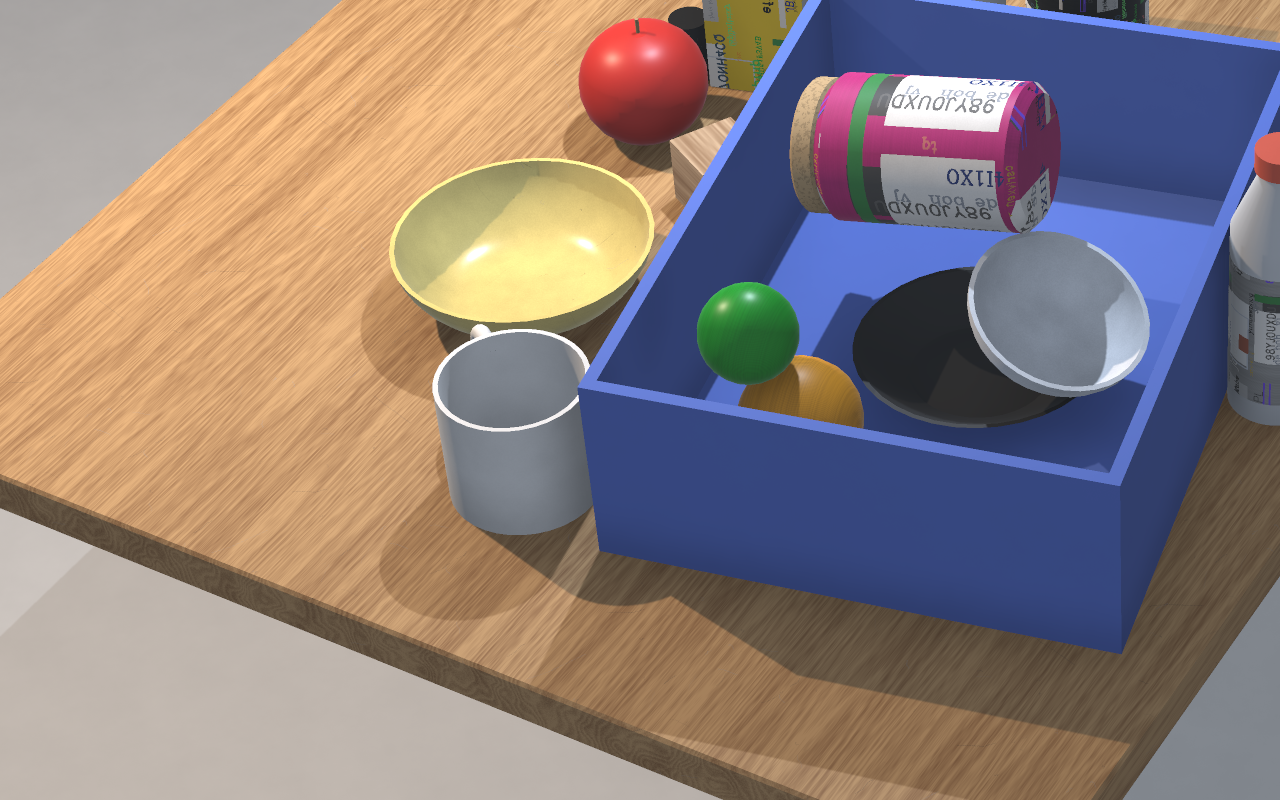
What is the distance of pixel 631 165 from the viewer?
7.510ft

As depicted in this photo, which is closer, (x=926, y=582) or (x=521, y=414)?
(x=926, y=582)

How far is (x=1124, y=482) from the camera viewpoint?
6.064 ft

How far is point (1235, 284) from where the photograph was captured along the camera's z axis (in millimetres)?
2000

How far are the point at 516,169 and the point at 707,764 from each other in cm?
49.0

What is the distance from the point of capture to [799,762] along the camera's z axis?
1879 millimetres

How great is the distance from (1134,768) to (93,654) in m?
1.313

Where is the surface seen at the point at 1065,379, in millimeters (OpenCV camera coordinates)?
(241, -12, 2048)

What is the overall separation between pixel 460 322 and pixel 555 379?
0.291 ft

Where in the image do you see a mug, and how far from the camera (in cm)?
(514, 461), 199.7 cm

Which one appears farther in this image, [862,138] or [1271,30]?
[1271,30]

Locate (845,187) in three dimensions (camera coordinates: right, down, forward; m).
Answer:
(0.117, -0.121, 2.058)

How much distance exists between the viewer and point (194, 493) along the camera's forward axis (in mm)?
2086

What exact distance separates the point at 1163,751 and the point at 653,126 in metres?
0.792

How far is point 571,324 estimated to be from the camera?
2.127m

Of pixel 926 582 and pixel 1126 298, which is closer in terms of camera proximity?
pixel 926 582

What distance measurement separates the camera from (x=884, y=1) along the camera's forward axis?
219.8 centimetres

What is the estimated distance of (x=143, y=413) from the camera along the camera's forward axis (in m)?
2.146

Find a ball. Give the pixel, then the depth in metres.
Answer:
[748, 333], 1.962 metres
